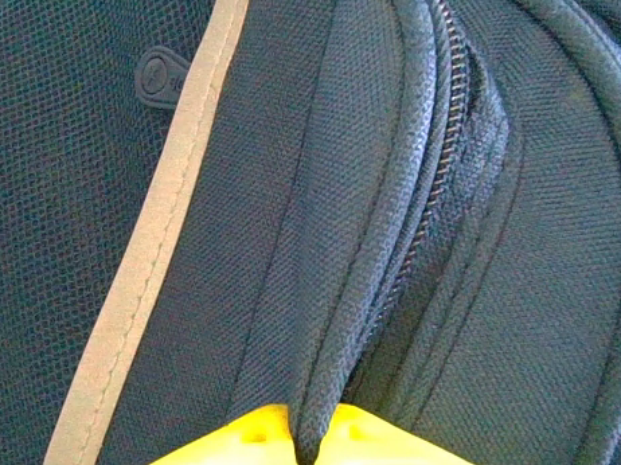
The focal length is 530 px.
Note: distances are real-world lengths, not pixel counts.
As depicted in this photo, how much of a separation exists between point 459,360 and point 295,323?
3.2 cm

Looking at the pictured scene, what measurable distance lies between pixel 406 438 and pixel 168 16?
0.108 meters

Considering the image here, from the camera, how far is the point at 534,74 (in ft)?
0.367

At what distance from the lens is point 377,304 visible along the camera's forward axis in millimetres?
88

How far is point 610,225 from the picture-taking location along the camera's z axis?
4.09 inches

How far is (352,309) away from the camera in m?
0.085

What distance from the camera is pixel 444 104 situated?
0.092 m

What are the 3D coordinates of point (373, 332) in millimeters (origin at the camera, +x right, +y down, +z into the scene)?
(11, 18, 93)

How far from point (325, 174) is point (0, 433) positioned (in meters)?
0.104

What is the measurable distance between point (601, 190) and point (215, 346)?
8.4 cm

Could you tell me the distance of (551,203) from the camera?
0.106 meters

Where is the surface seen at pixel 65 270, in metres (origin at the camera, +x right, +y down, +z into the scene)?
(-0.060, 0.009, 0.128)

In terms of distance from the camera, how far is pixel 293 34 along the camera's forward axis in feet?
0.356

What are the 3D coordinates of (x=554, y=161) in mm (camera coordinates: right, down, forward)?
(49, -14, 107)

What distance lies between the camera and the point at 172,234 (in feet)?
0.388

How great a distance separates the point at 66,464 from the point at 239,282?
0.191ft

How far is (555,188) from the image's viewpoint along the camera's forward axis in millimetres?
106

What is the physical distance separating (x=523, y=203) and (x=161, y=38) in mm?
91

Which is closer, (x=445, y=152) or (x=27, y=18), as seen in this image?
(x=445, y=152)

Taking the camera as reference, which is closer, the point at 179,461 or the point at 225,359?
the point at 179,461

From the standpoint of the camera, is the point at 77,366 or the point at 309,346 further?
the point at 77,366
